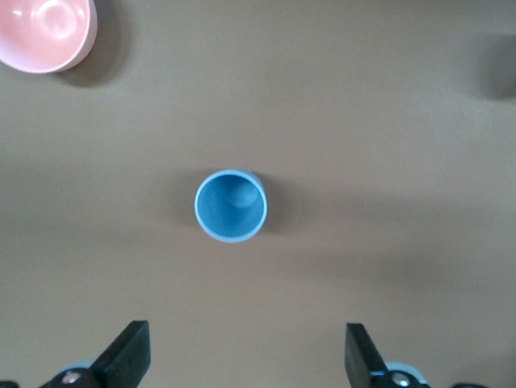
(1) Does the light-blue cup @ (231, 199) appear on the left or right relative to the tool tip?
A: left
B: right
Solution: A
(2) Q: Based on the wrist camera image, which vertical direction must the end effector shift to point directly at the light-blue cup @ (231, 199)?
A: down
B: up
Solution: B
